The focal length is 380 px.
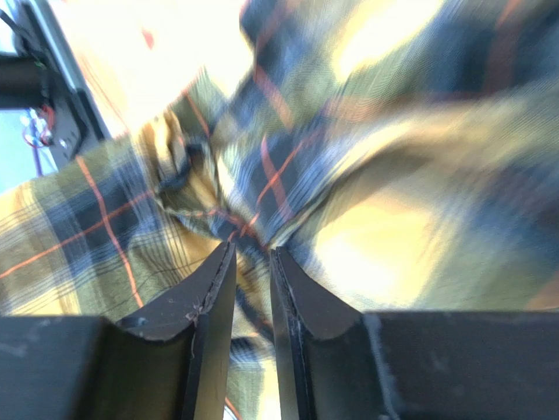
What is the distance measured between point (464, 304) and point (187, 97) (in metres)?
0.222

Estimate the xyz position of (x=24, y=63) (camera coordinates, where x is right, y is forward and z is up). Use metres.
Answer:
(-0.281, 0.390, 0.161)

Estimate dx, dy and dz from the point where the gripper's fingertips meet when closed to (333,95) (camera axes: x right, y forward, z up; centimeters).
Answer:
(3.9, 4.6, 7.5)

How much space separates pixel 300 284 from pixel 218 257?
36mm

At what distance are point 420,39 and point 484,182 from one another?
64 millimetres

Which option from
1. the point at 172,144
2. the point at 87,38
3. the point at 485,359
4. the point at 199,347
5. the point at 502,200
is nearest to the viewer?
the point at 485,359

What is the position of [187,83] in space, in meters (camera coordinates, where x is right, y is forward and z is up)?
(-0.069, 0.275, 0.095)

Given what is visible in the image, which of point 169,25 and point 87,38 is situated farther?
point 87,38

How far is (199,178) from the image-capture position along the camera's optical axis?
27.1 centimetres

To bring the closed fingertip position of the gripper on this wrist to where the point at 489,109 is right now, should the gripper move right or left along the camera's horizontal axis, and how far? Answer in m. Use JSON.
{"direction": "right", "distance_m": 0.094}

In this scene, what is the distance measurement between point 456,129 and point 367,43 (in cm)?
5.9

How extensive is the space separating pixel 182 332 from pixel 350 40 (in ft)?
0.564

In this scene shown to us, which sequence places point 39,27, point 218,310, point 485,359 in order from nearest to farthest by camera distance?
1. point 485,359
2. point 218,310
3. point 39,27

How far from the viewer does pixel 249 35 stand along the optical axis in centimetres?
22.8

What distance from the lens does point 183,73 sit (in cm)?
27.6

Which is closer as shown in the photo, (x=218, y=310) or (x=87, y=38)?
(x=218, y=310)

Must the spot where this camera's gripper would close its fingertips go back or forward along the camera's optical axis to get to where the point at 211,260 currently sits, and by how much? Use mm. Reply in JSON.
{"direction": "back", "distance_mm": 28}

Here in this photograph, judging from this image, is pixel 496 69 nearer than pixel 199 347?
No

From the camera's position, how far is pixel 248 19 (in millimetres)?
227

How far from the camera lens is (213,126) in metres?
0.262

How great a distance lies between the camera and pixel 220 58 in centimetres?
24.7

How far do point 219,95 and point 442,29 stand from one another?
14.6 cm

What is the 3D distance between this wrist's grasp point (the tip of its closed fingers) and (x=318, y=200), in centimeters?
6.0

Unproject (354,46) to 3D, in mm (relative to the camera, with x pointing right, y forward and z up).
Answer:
(36, 185, 79)

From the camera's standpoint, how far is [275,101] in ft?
0.735

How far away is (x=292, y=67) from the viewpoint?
0.706ft

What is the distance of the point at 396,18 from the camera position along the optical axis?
167 mm
